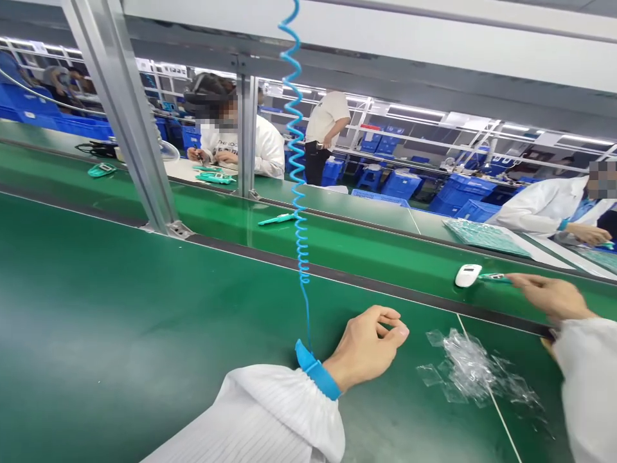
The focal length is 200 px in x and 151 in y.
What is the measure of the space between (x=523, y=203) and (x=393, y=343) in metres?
1.197

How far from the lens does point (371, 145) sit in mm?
5434

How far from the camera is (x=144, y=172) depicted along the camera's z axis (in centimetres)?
36.5

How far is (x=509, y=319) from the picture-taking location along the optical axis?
0.397 metres

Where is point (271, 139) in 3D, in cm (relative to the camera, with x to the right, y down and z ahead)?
(-17.5, -58.9, 96.8)

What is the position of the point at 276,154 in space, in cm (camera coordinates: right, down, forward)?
(-15.9, -51.5, 101.7)

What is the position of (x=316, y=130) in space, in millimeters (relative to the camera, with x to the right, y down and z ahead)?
(82, -1276, 1909)

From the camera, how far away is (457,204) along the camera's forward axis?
274.2cm

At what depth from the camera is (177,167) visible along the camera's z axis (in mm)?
906

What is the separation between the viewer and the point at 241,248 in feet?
1.573

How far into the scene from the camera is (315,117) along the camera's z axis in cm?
187.7

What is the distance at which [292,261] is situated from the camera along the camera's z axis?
1.484 feet

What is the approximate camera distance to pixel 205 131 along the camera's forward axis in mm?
1028
